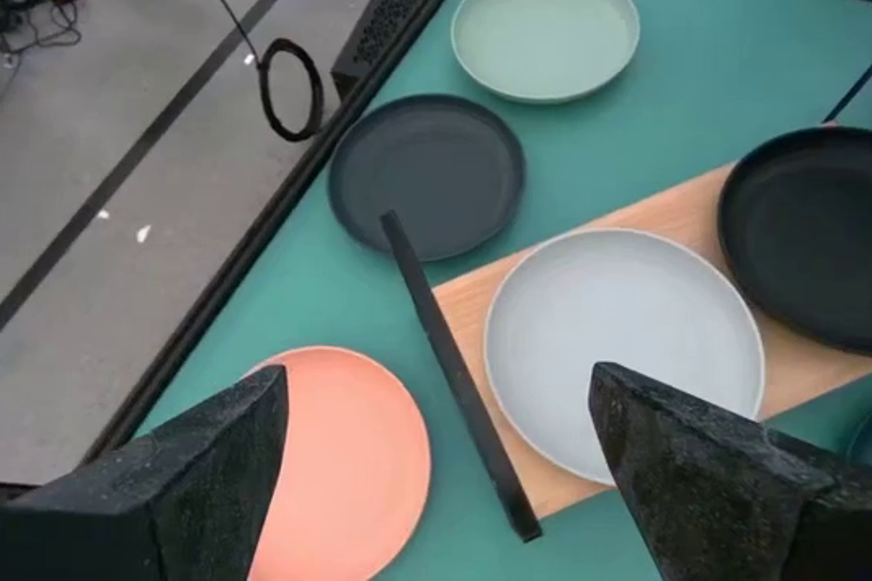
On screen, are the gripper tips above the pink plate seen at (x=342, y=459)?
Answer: yes
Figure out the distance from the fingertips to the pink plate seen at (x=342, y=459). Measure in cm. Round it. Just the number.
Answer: 35
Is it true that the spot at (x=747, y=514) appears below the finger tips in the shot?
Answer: yes
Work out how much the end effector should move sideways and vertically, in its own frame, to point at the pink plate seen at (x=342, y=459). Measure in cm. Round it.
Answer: left: 6 and down: 22
